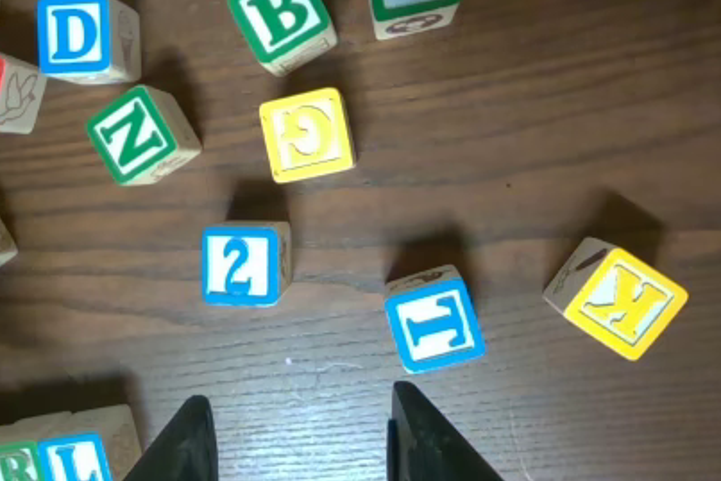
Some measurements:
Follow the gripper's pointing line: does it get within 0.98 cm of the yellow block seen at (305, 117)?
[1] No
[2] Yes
1
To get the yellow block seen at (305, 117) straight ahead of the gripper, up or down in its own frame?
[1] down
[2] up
2
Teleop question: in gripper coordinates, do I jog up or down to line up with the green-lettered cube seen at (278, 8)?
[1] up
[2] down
1
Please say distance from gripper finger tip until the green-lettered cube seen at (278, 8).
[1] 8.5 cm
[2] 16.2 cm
2
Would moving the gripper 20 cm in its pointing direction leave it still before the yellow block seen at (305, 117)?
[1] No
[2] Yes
1
